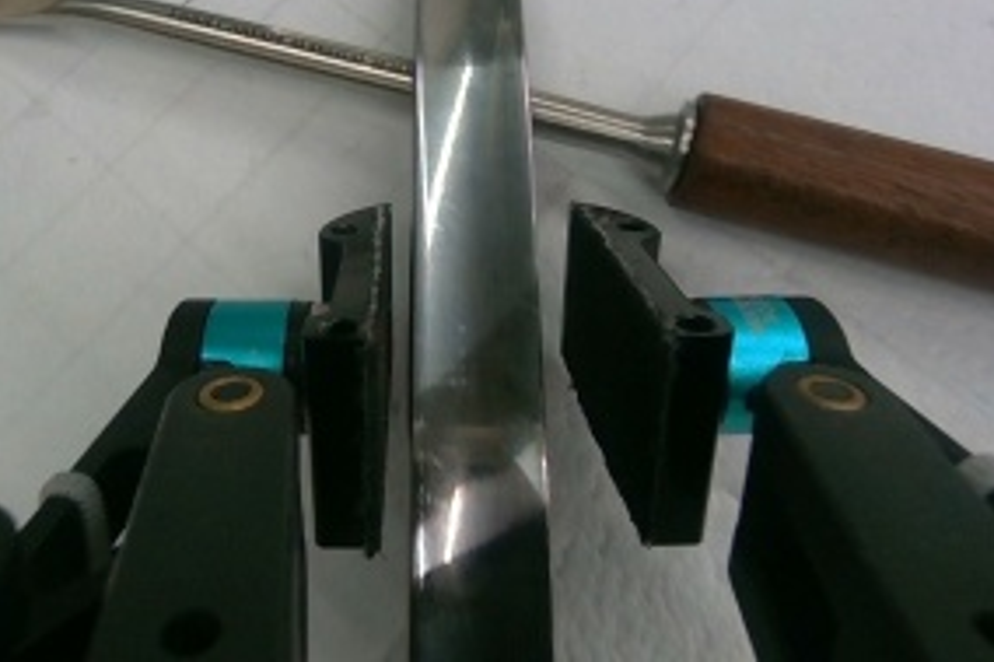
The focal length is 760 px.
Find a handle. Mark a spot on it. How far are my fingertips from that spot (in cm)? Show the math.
Where the fingertips would meet: pixel (463, 284), depth ≈ 11.2 cm
Handle: pixel (992, 225), depth ≈ 10.0 cm
Ahead = object depth − fingertip depth = 10.0 − 11.2 = -1.2 cm
Right of the fingertips ≈ 6.9 cm
Down from the fingertips ≈ -0.8 cm
Straight-line distance = √(ahead² + right² + down²) = √((-1.2)² + 6.9² + (-0.8)²) = 7.0 cm
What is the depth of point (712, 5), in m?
0.129
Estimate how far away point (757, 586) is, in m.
0.062
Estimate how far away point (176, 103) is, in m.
0.130
